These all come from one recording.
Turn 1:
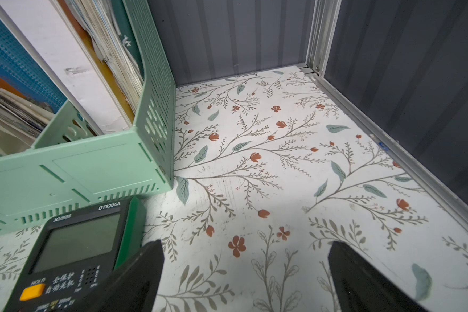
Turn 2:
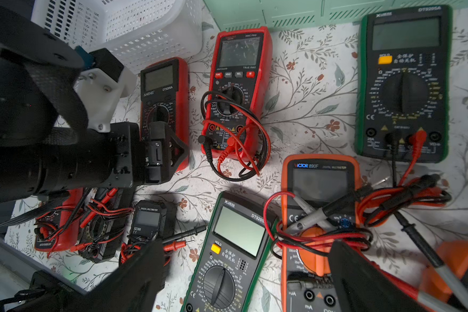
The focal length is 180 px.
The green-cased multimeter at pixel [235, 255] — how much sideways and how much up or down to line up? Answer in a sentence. Move 0.018 metres left and 0.130 metres down.
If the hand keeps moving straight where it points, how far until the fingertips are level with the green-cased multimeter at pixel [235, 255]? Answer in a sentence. That'd be 0.088 metres.
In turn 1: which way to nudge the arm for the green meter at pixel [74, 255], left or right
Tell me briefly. Left.
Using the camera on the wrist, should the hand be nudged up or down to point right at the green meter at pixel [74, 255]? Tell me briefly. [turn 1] Down, in its own frame.
